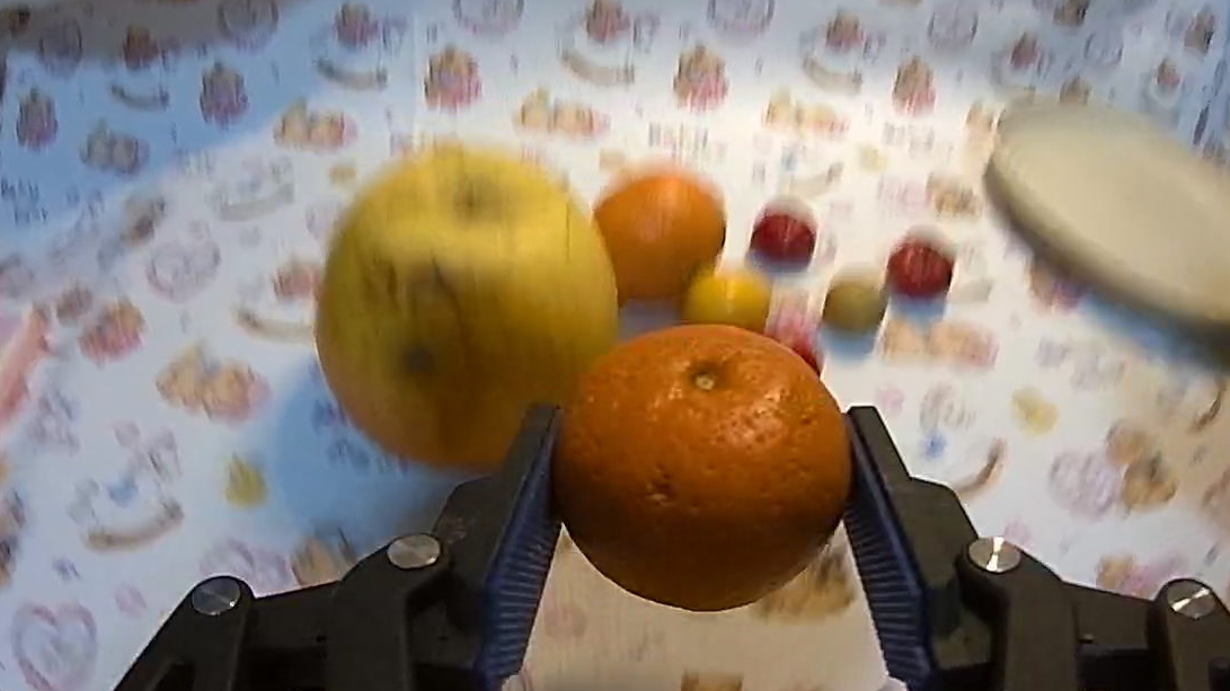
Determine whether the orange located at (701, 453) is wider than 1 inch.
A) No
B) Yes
B) Yes

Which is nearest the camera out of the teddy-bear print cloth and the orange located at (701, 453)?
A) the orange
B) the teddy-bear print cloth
A) the orange

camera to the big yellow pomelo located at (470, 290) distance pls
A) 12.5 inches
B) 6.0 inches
B) 6.0 inches

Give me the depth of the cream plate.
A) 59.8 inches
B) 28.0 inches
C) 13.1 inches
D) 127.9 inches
C) 13.1 inches

